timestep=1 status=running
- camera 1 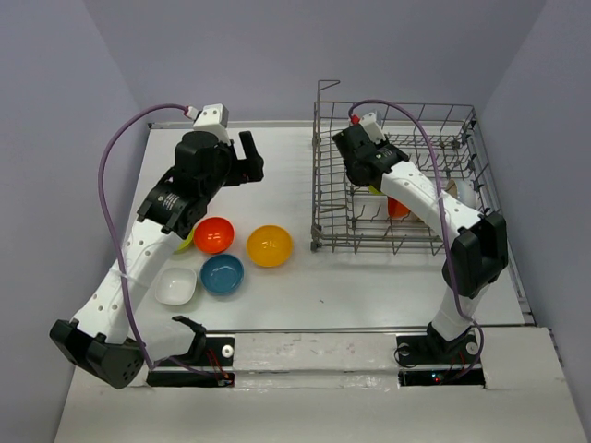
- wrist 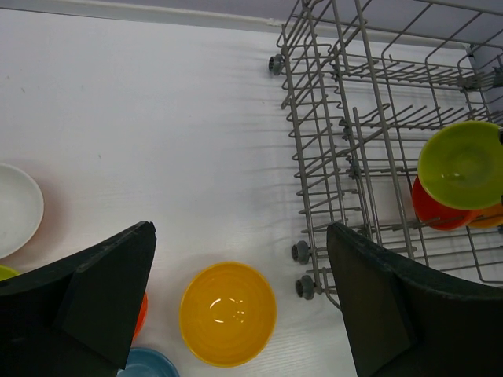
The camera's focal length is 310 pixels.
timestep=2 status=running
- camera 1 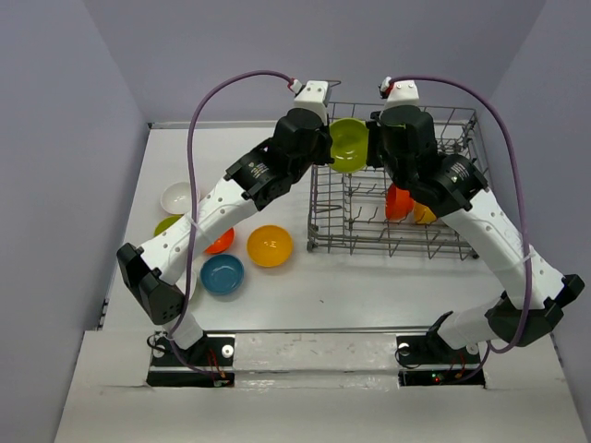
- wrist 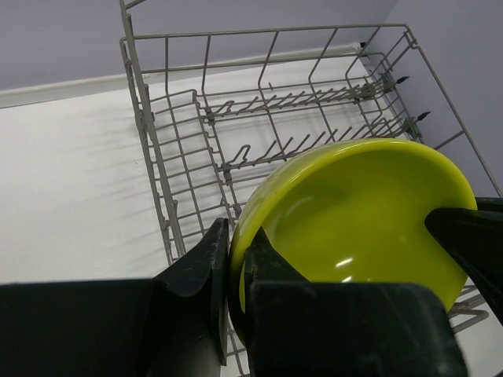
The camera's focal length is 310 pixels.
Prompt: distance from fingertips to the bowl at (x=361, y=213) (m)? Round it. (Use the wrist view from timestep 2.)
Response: 0.07

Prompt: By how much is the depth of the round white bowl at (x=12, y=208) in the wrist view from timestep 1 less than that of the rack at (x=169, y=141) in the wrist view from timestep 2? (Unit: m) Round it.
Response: 0.13

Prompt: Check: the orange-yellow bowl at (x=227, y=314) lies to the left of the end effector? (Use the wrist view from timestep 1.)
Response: yes

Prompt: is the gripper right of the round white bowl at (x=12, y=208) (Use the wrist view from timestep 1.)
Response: yes

